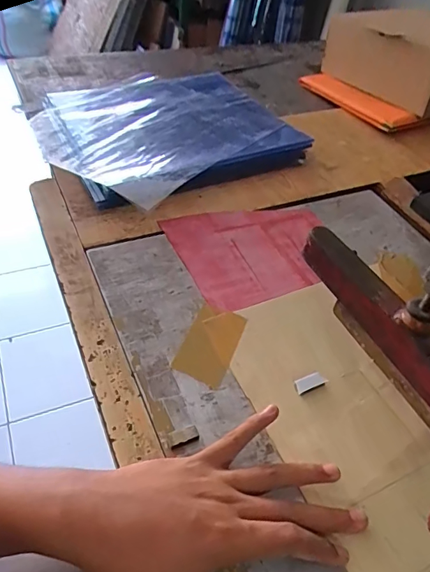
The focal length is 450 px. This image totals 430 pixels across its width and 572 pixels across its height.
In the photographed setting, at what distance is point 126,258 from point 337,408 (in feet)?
0.862

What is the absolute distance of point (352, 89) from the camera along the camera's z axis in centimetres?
86.2

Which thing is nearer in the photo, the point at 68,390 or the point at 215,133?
the point at 215,133

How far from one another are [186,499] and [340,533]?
0.376 ft

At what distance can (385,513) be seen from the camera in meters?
0.331

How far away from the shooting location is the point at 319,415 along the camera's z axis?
37.8 centimetres

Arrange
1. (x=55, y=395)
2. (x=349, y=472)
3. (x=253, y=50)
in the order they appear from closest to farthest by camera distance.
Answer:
(x=349, y=472)
(x=253, y=50)
(x=55, y=395)

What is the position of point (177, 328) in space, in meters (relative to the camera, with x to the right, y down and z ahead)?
(-0.036, 0.041, 0.430)

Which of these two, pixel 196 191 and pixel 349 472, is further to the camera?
pixel 196 191

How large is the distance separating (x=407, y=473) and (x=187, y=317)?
22.9 centimetres

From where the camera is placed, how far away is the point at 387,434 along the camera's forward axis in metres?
0.369

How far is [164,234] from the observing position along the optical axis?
52.0cm

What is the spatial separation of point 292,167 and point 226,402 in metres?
0.402

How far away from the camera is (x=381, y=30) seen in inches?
30.37

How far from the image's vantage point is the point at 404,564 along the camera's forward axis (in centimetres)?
30.9

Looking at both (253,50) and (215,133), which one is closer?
(215,133)

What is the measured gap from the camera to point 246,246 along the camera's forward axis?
0.528 metres

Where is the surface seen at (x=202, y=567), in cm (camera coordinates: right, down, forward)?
(-0.7, 17.0, 27.1)

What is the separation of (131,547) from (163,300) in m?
0.233

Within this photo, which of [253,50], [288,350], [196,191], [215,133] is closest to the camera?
[288,350]

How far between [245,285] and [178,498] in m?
0.236

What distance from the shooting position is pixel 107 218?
0.538 metres

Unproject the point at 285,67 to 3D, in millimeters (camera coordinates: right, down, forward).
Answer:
(159, -495, 1018)
